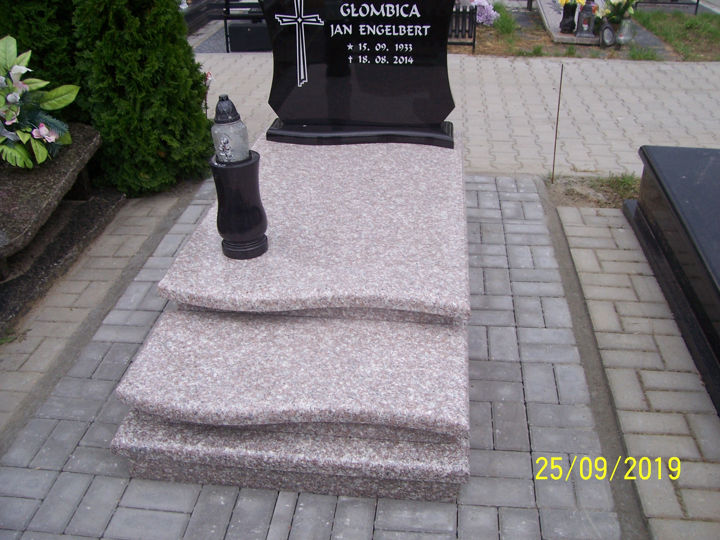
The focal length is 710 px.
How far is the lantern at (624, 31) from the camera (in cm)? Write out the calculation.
Opposite edges: (626, 18), (624, 45)
Physical span: about 23.2 cm
Span in the image = sqrt((626 - 624)^2 + (45 - 18)^2) = 27 px
Depth = focal length * physical span / span in the image = 710 * 23.2 / 27 = 610.1 cm
